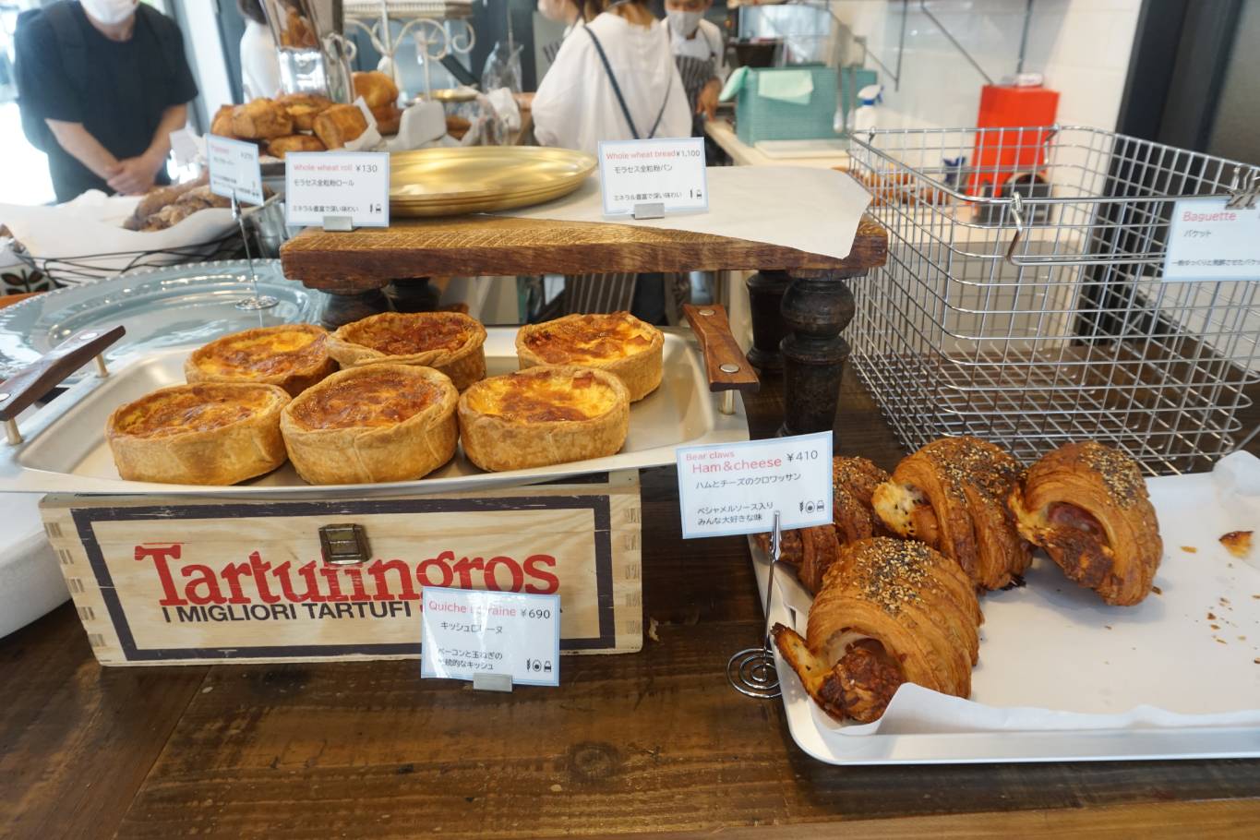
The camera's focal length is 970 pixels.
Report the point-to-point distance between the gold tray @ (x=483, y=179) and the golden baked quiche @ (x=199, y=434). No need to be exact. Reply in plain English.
The gold tray @ (x=483, y=179) and the golden baked quiche @ (x=199, y=434) sit about 312 mm from each other.
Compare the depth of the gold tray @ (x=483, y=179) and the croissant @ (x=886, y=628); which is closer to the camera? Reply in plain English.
Between the croissant @ (x=886, y=628) and the gold tray @ (x=483, y=179), the nearer to the camera turns out to be the croissant.
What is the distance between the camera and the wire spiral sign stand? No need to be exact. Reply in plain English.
The camera is separated from the wire spiral sign stand by 588 mm.
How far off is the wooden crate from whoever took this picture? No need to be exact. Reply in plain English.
In this image, the depth of the wooden crate is roughly 579 mm.
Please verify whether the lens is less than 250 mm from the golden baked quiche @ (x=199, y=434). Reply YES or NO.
NO.
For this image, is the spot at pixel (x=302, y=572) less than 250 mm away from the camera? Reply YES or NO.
NO.
